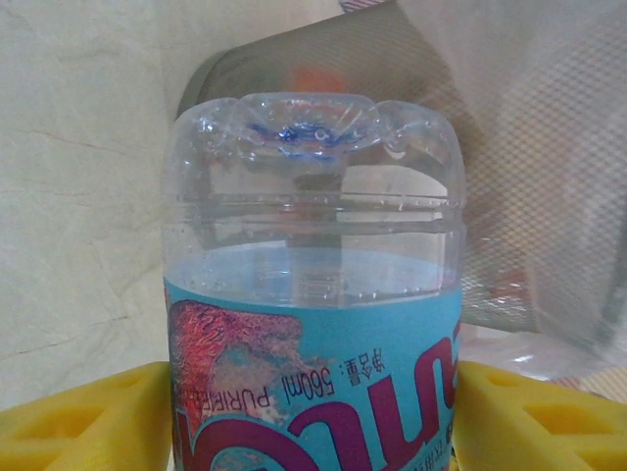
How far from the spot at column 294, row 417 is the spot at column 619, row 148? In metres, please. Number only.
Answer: 0.163
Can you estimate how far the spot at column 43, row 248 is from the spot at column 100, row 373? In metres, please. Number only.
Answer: 0.091
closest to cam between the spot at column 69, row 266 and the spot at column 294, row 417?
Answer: spot at column 294, row 417
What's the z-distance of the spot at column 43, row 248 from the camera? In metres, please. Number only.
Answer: 0.214
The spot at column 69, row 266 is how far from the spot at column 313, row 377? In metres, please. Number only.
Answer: 0.217
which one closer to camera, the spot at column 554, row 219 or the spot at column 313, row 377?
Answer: spot at column 313, row 377
